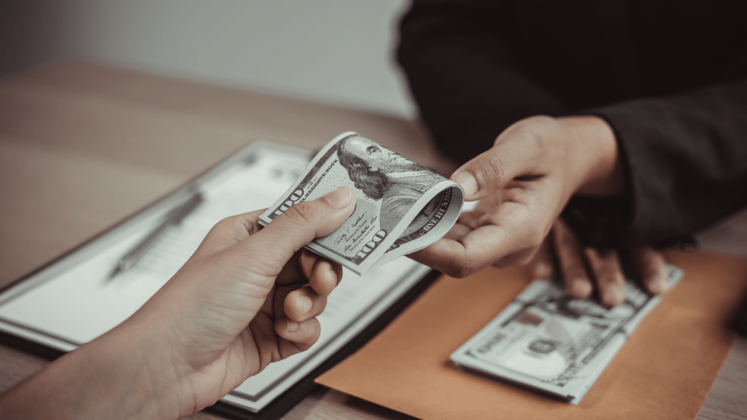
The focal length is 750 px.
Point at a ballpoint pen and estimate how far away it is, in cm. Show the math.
Position in the image: (155, 235)
Opposite edges: (108, 278), (200, 194)
Apparent span = sqrt((200 - 108)**2 + (278 - 194)**2) = 125 px
Actual span ~ 9.5 cm
Distance from the camera = focal length * actual span / apparent span = 750 * 9.5 / 125 = 57.0 cm
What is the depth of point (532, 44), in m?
0.73
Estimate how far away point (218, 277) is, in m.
0.38
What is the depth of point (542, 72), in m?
0.74
